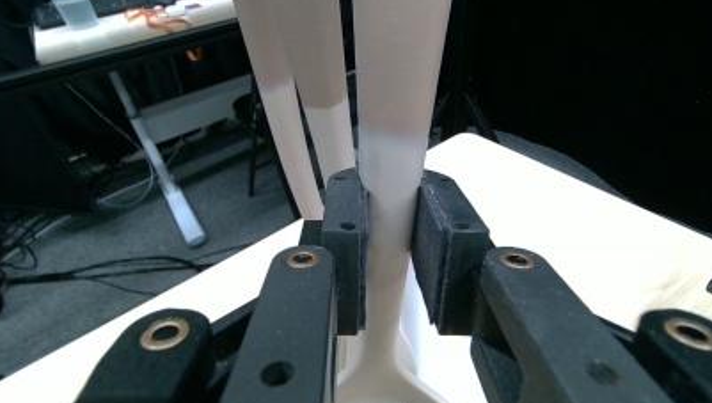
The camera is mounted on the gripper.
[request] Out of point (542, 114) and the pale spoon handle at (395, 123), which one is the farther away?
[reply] point (542, 114)
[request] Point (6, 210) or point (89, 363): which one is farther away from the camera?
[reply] point (6, 210)
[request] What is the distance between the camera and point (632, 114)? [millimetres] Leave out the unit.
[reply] 1091
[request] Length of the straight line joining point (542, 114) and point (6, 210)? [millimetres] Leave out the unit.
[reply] 2139
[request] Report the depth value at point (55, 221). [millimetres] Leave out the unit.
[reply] 1628
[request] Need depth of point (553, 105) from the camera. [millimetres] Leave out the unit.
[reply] 1289
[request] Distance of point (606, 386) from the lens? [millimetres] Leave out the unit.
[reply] 47
